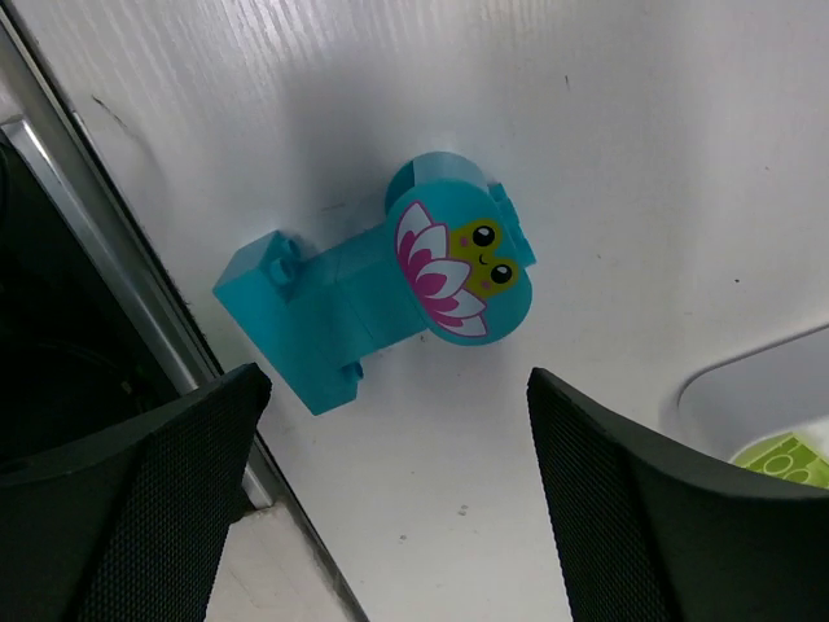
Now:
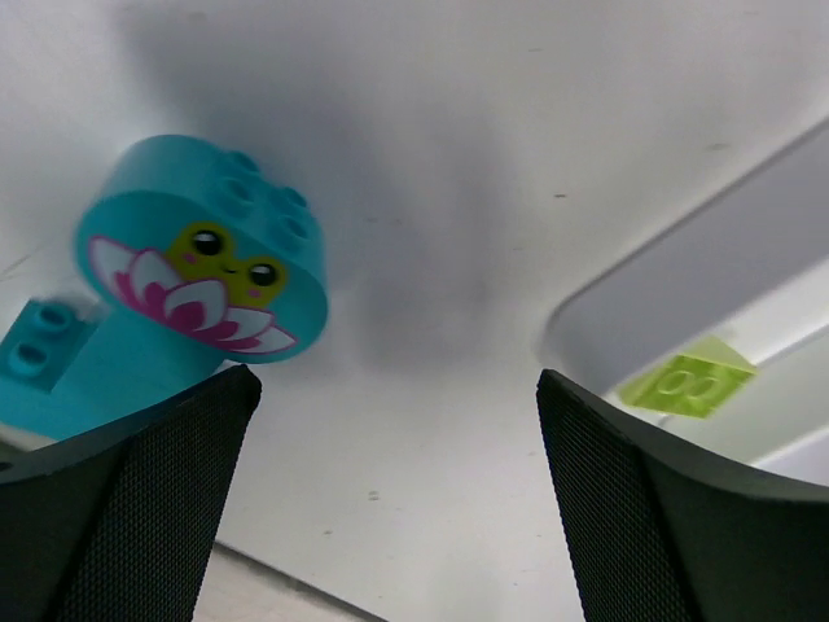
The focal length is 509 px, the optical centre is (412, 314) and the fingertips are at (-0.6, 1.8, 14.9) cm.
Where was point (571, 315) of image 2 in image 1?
[701, 385]
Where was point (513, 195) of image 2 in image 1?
[703, 268]
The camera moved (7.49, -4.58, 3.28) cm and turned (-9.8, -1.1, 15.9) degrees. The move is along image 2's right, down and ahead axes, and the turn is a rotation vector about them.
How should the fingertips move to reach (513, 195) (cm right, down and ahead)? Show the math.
Same point in image 1: (703, 268)
Lens distortion: small
Corrected for the turn = (703, 268) rotated by (9.8, 1.1, -15.9) degrees = (692, 93)
Disparity in x = 692 − 513 = 179 px
Pixels from centre = 692 − 412 = 280 px
Depth = (focal length × move right − pixels from centre × move ahead) / disparity = (509 × 7.49 − 280 × 3.28) / 179 = (3812.41 − 918.4) / 179 = 2894.01 / 179 = 16.2 cm
Right of the camera = (x − centre x) × depth / focal length = (513 − 412) × 16.2 / 509 = 3.2 cm
Down from the camera = (y − centre y) × depth / focal length = (195 − 314) × 16.2 / 509 = -3.8 cm
Offset = (right, down, depth) − fingertips = (3.2, -3.8, 16.2) − (-0.6, 1.8, 14.9) = (3.8, -5.6, 1.3) cm
Would the fingertips close on that exact spot? no
